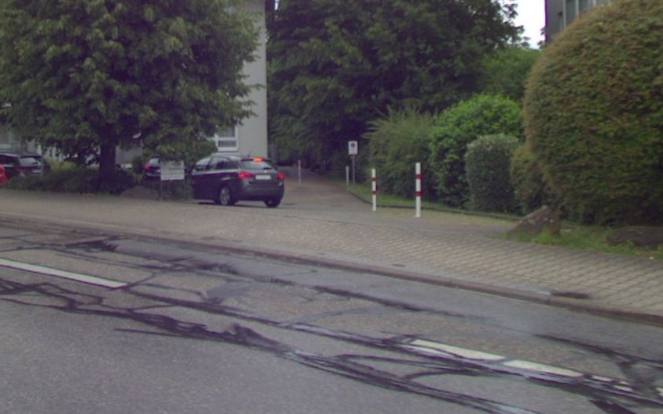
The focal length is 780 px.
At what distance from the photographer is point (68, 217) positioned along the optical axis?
1439 cm

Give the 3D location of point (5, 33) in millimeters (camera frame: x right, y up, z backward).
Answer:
(-6921, 3561, -15599)

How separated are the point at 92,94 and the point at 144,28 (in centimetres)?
180

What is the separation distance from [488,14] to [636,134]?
25573 millimetres

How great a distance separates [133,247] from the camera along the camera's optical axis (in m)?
11.2

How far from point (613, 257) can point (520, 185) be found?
282 inches

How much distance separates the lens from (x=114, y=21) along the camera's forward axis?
1482cm

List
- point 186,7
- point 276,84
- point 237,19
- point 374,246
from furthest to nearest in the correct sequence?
point 276,84, point 237,19, point 186,7, point 374,246

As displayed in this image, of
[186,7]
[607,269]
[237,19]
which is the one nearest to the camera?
[607,269]

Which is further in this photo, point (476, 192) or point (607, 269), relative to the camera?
point (476, 192)

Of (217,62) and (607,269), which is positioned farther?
(217,62)

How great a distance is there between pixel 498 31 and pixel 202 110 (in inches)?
813

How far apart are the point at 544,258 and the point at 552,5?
97.1 feet

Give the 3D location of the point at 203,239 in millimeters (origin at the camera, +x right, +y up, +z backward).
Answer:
(-1927, -486, -11696)

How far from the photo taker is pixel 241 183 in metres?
20.9

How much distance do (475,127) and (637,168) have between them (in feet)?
39.5

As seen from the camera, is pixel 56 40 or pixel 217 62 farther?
pixel 217 62

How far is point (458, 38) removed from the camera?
31283 mm

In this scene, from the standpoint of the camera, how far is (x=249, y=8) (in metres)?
17.9

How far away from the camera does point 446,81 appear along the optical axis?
31.6 meters

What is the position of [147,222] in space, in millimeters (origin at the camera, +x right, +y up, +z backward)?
(-3257, -285, -13633)

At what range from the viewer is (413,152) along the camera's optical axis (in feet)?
80.5

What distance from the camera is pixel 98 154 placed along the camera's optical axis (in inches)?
629
